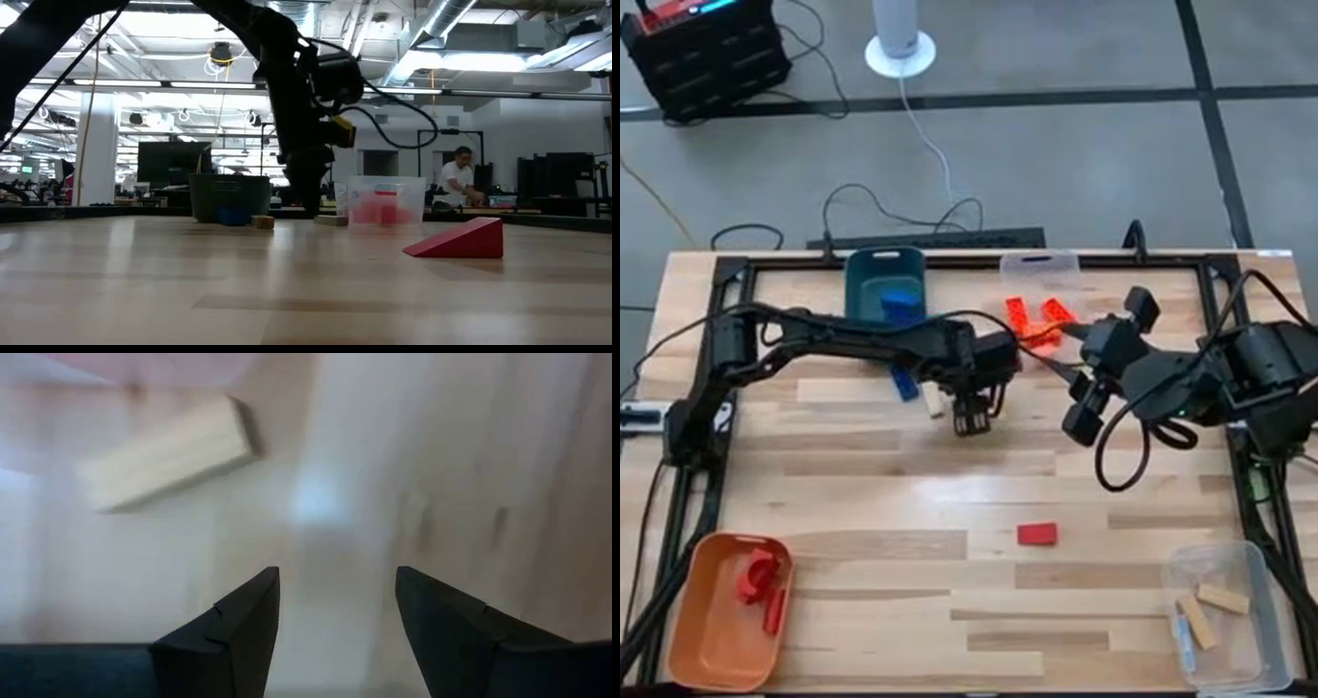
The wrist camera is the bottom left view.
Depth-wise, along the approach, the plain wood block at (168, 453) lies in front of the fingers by 4.1 cm.
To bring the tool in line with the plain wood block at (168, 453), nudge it left.
